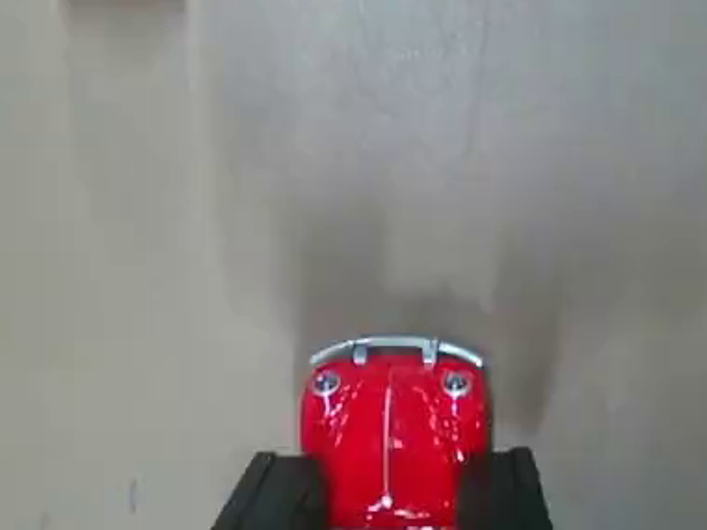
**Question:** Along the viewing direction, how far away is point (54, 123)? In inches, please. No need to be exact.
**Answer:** 8 inches

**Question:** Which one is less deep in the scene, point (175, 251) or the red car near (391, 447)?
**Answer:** the red car near (391, 447)

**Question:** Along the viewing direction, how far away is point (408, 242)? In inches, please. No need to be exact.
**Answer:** 7 inches

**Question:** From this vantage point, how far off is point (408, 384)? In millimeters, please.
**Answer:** 147 millimeters

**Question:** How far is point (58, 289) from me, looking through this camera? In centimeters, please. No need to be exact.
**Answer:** 20 centimeters

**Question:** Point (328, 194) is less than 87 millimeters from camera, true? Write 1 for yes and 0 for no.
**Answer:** 0

